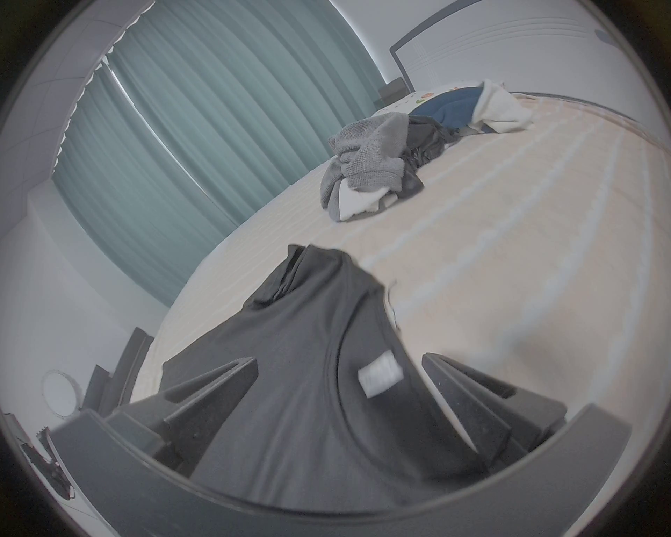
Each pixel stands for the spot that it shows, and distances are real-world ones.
<question>How far are the spot at pixel [191, 160] and the spot at pixel [379, 395] from each other? Round it.</question>
<answer>184 cm</answer>
<question>Depth estimate for the spot at pixel [326, 352], please. Round it.</question>
<answer>16 cm</answer>
<question>delta depth the spot at pixel [326, 312] vs the spot at pixel [379, 395]? Round it.</question>
<answer>8 cm</answer>
<question>Which sits closer to the camera, the spot at pixel [428, 136] or the spot at pixel [191, 160], in this frame?</question>
<answer>the spot at pixel [428, 136]</answer>
<question>How far is the spot at pixel [376, 385] from me, looking through this camera? Round it.</question>
<answer>12 cm</answer>
<question>Is the spot at pixel [394, 303] at less than 27 cm from the camera?</question>
<answer>yes</answer>
<question>What is the Euclidean distance between the spot at pixel [376, 385] and the spot at pixel [394, 303]? Round it.</question>
<answer>7 cm</answer>
